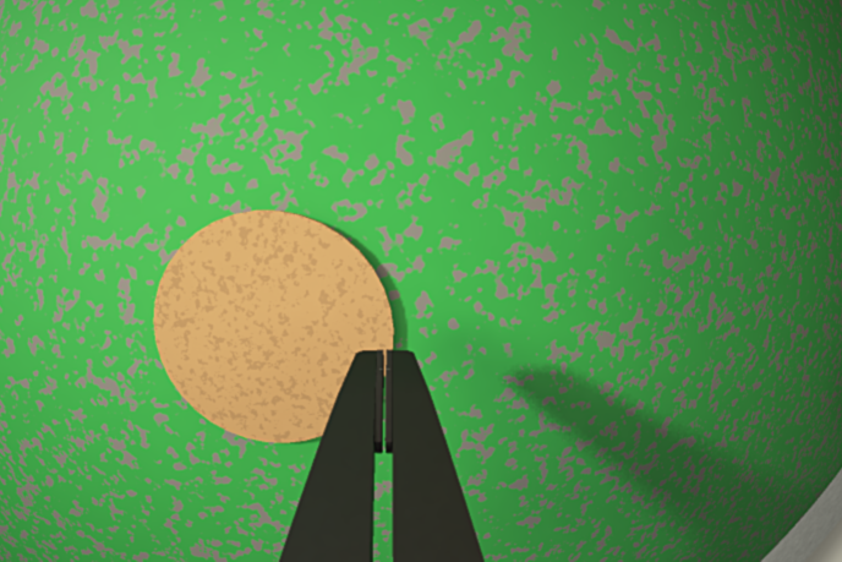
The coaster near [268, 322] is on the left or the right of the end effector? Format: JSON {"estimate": "left"}
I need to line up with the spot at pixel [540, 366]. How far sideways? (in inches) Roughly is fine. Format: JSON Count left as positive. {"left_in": -3}
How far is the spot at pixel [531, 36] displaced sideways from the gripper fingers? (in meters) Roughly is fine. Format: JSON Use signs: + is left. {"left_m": -0.06}
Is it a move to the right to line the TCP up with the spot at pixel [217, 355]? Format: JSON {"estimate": false}
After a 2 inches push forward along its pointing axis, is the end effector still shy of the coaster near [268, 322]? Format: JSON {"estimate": false}
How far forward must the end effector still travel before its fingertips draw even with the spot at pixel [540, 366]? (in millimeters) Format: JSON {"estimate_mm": 33}
